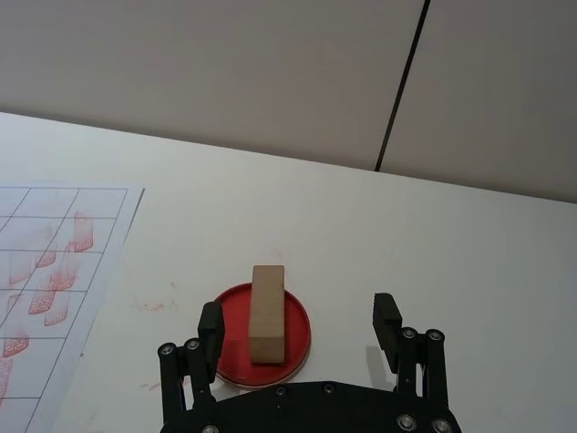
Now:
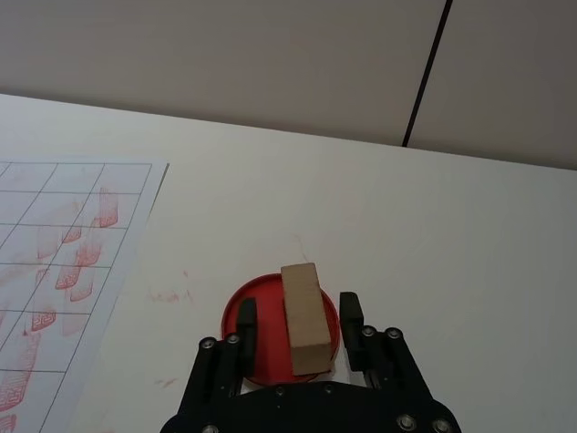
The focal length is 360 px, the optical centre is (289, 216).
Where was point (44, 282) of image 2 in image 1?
[16, 307]
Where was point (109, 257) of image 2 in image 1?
[85, 281]
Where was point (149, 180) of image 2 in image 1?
[125, 204]
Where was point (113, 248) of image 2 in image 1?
[89, 272]
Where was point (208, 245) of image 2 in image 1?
[184, 267]
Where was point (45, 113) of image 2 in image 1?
[16, 138]
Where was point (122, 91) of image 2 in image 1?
[96, 117]
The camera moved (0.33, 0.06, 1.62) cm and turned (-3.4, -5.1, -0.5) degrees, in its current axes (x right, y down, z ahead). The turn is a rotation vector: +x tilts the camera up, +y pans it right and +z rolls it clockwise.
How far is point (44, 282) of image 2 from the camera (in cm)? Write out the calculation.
Match in image 1: (16, 307)
Lens distortion: small
Without the rotation = (16, 307) rotated by (3.4, 5.1, 0.5) degrees = (66, 278)
Disparity in x = 66 - 44 = 22 px
Pixels from centre = 66 - 289 = -223 px
Depth = (focal length * move right - pixels from centre * move ahead) / disparity = (360 * 0.33 - (-223) * 1.62) / 22 = (118.8 - (-361.26)) / 22 = 480.06 / 22 = 21.8 cm
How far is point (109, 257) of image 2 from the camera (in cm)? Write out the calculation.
Match in image 1: (85, 281)
Lens distortion: small
Without the rotation = (85, 281) rotated by (3.4, 5.1, 0.5) degrees = (126, 255)
Disparity in x = 126 - 109 = 17 px
Pixels from centre = 126 - 289 = -163 px
Depth = (focal length * move right - pixels from centre * move ahead) / disparity = (360 * 0.33 - (-163) * 1.62) / 17 = (118.8 - (-264.06)) / 17 = 382.86 / 17 = 22.5 cm
